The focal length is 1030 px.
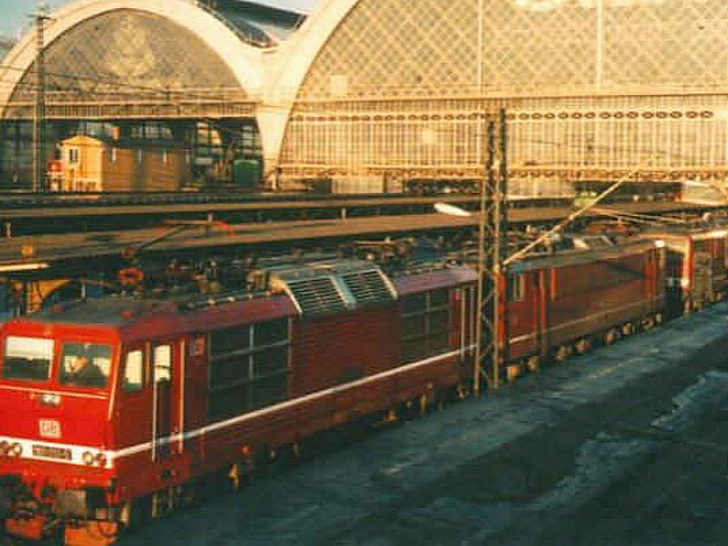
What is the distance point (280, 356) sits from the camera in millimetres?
19799

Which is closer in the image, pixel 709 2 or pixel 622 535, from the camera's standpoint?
pixel 622 535

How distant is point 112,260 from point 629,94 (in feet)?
192

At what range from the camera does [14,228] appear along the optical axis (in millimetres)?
33716

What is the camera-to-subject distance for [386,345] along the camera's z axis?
23.4 m

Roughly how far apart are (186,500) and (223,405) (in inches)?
69.6

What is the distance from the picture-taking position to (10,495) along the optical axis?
722 inches

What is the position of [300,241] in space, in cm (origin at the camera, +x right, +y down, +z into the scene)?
(-222, -112, 3637)

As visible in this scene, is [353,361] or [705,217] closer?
[353,361]

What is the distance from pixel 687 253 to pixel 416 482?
3006cm

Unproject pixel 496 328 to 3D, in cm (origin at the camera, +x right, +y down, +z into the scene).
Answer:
(362, 150, 2815)

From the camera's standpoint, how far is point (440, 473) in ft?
65.1

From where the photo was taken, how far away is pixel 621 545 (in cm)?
1613

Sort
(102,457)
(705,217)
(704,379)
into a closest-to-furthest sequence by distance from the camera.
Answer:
1. (102,457)
2. (704,379)
3. (705,217)

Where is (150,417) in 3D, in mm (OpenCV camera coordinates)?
(-3480, 2353, 16819)

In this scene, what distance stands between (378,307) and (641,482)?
680 centimetres

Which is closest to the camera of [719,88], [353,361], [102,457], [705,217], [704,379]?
[102,457]

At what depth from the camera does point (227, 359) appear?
1840 cm

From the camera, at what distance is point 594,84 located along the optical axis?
7938 cm

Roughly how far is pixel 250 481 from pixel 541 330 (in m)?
14.0

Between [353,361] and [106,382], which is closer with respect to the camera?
[106,382]

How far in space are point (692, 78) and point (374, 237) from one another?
4334 cm

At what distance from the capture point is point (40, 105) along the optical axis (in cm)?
6155
